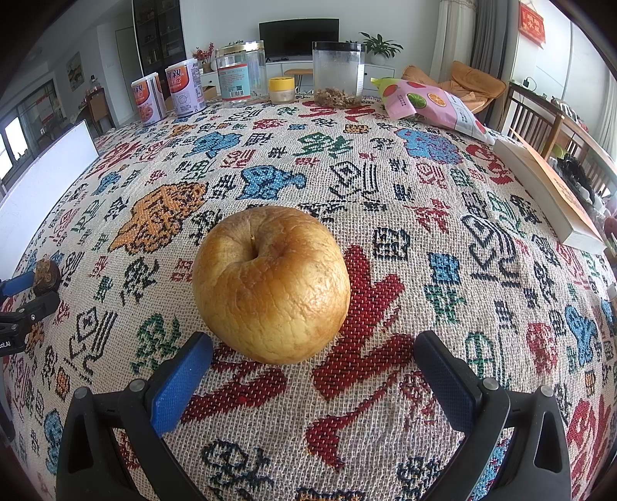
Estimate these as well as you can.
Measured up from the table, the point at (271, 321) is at 4.5 centimeters.
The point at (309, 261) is 5.0 centimeters above the table.
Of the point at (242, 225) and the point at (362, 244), the point at (242, 225) is higher.
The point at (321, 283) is 4.6 centimeters above the table.
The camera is 11.2 centimeters above the table.
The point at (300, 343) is 3.6 centimeters above the table.
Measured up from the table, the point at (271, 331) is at 4.2 centimeters.
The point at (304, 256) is 5.1 centimeters above the table.
